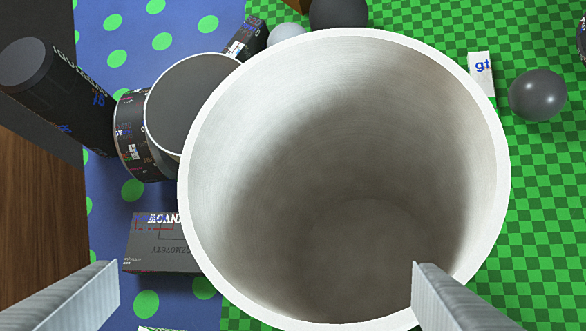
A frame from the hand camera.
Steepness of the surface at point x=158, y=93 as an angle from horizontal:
89 degrees
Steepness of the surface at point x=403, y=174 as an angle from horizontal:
88 degrees
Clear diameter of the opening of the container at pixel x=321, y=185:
12 cm
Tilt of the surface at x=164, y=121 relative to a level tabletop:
88 degrees
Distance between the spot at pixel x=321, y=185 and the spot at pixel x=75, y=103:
22 cm
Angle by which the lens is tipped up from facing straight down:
26 degrees
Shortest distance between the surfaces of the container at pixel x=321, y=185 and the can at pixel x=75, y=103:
20 cm
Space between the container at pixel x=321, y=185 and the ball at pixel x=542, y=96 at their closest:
11 cm
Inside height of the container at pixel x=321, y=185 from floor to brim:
21 cm
